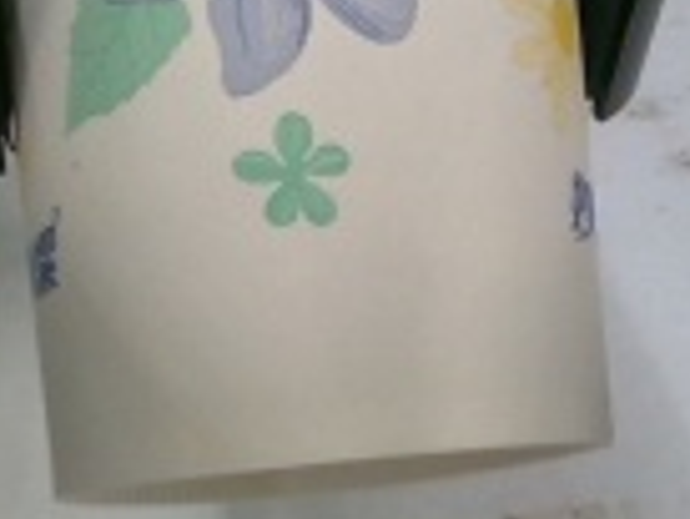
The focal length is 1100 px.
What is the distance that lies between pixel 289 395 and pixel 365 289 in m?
0.012

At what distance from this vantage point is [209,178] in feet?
0.311

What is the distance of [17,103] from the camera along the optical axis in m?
0.107

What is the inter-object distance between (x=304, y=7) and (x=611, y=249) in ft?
0.817

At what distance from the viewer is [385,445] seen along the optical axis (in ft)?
0.289

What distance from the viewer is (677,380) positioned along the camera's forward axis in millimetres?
284

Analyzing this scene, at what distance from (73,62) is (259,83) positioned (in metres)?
0.017

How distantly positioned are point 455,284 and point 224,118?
2.5 cm

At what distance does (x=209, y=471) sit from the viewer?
0.088 m

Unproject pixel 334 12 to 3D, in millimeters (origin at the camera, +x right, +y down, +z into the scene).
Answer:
(-1, -21, 97)

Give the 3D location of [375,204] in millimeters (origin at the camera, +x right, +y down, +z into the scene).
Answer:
(2, -5, 96)

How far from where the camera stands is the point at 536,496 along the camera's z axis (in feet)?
0.824

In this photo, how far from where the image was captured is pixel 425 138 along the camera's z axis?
0.322 feet

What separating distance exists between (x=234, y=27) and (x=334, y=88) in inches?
0.40

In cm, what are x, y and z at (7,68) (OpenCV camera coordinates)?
(-3.4, -1.9, 10.9)

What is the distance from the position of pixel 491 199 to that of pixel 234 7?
0.028m

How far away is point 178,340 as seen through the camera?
9.2cm

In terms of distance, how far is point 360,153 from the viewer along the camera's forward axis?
96 millimetres
